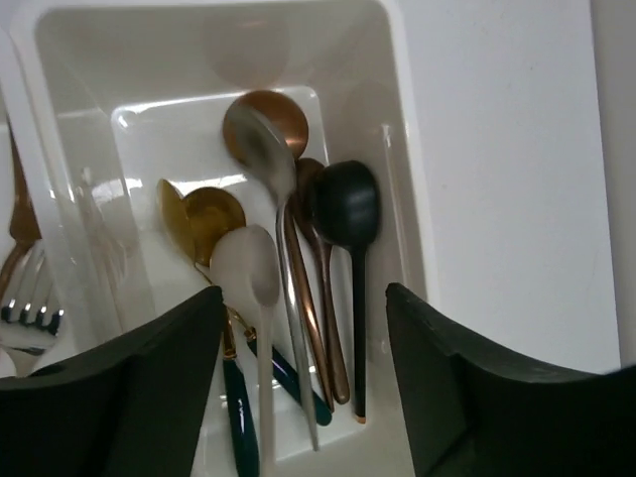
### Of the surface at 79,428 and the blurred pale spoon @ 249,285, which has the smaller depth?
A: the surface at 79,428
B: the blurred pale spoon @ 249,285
A

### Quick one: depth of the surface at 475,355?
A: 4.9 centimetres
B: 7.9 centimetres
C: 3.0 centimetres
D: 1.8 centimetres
B

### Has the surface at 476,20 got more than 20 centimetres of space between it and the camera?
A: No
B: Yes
B

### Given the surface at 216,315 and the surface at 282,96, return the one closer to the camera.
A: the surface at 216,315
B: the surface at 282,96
A

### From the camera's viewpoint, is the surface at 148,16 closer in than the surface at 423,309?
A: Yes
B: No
B

